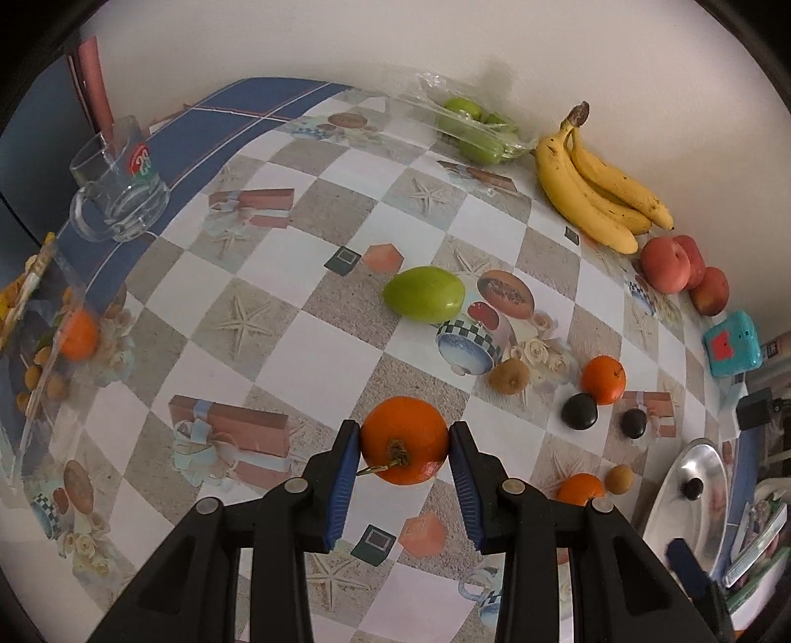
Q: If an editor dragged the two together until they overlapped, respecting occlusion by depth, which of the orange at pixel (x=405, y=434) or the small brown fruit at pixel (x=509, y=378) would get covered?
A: the small brown fruit
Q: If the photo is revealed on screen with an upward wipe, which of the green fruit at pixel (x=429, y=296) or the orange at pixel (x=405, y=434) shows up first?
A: the orange
